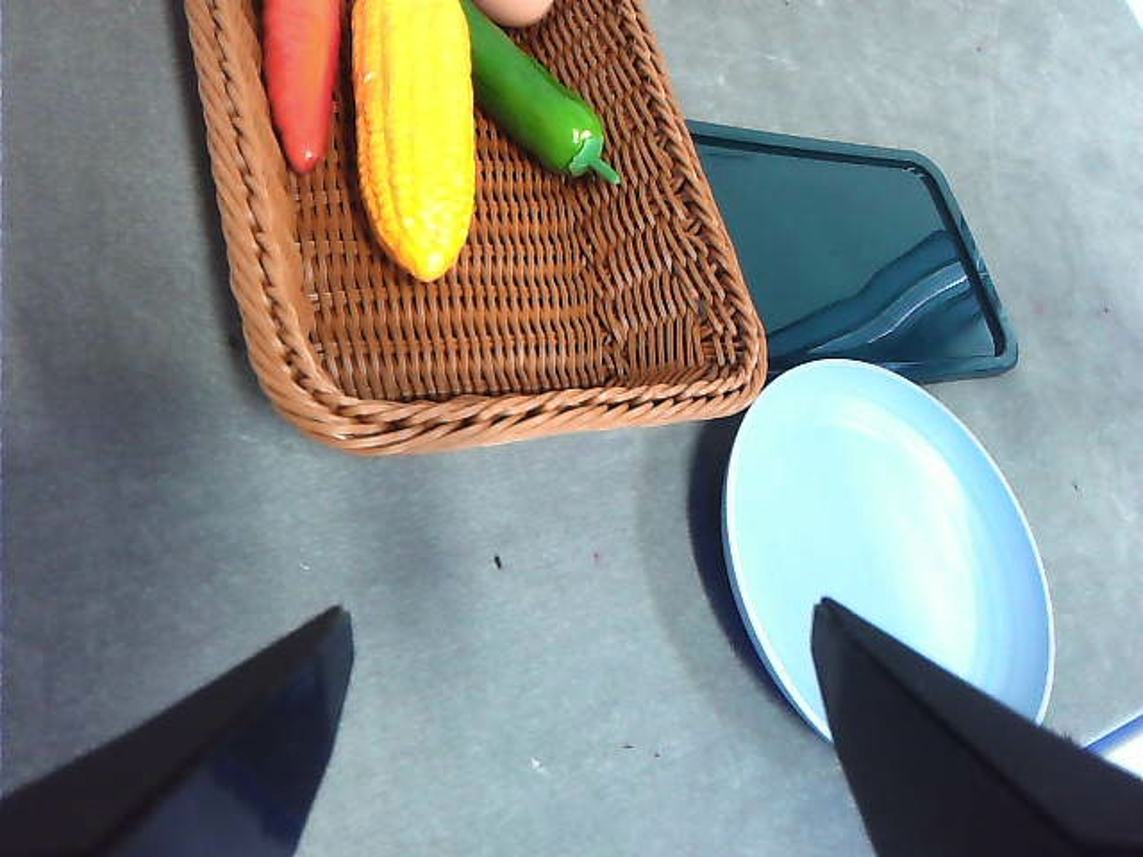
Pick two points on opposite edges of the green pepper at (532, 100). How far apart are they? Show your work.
Real size ≈ 3.1 cm
Opposite edges: (506, 131), (553, 77)
Size in the image = √((553 − 506)² + (131 − 77)²) = 72 px
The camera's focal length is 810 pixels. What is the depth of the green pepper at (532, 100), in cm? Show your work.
Depth = focal length × real size / size in the image = 810 × 3.1 / 72 = 34.9 cm
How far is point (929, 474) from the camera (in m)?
0.445
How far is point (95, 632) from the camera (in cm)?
24.5
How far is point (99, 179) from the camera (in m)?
0.297
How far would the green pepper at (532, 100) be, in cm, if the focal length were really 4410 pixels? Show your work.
Depth = focal length × real size / size in the image = 4410 × 3.1 / 72 = 189.9 cm
